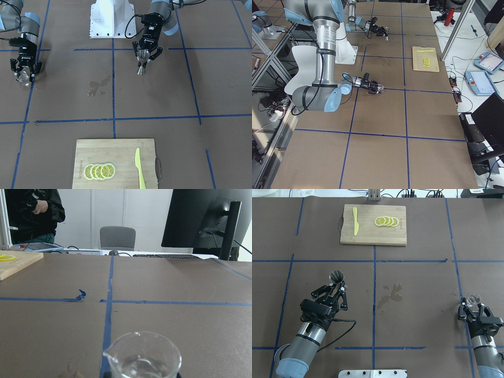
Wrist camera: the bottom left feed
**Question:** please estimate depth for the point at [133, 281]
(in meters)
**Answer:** Approx. 0.451 meters.

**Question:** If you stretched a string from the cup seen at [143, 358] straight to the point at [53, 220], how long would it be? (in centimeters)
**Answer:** Approx. 165.5 centimeters.

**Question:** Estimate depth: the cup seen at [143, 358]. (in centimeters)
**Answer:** Approx. 19.0 centimeters.

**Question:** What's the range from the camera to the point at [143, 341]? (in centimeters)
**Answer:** Approx. 21.3 centimeters.

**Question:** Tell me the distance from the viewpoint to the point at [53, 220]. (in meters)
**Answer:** Approx. 1.577 meters.

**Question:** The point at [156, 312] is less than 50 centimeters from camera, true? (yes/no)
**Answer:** Yes.

